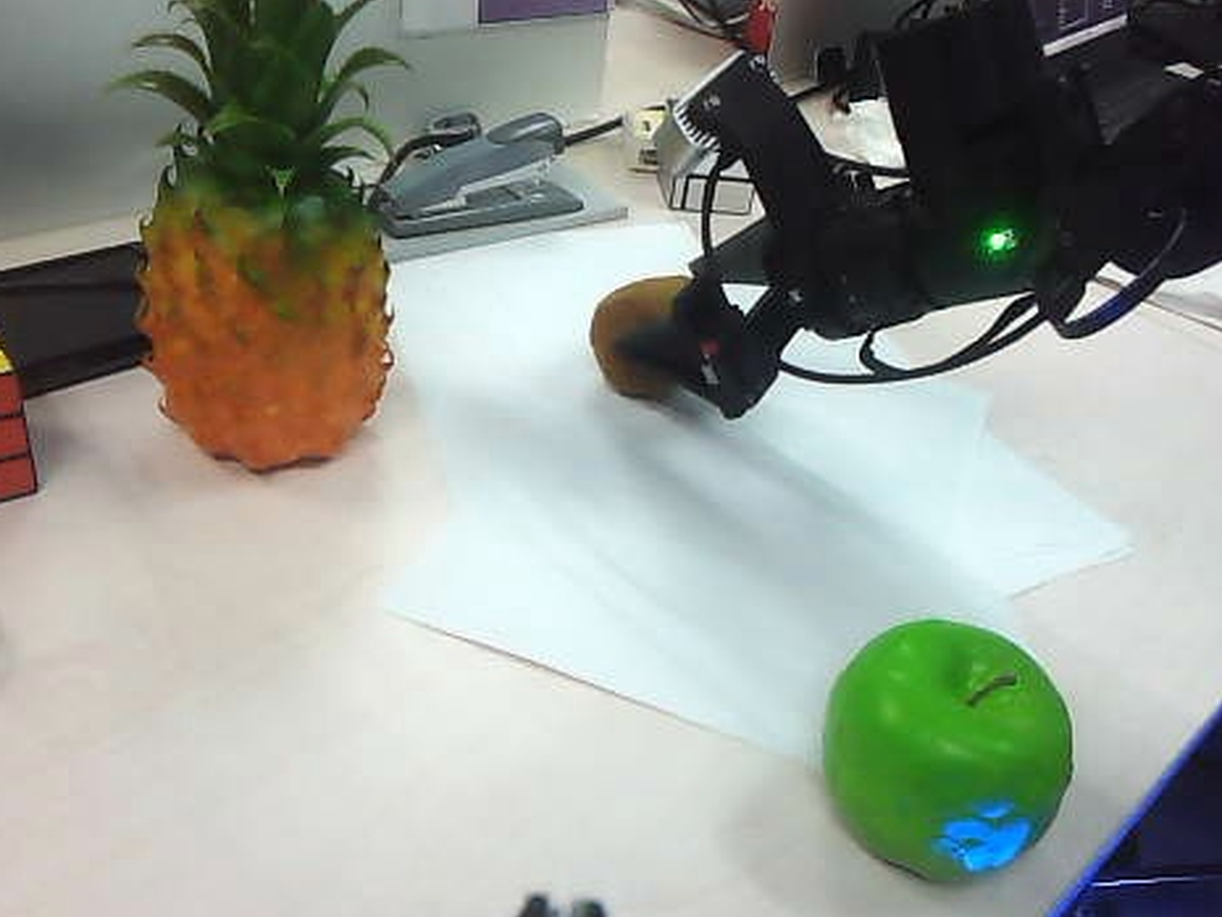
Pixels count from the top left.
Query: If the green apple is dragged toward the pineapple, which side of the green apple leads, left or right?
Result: Left
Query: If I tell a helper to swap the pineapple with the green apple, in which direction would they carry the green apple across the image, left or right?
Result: Left
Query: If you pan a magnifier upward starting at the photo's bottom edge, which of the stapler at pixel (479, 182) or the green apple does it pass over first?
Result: The green apple
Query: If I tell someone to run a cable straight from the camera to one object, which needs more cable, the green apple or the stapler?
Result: The stapler
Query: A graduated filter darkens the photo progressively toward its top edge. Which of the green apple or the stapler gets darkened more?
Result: The stapler
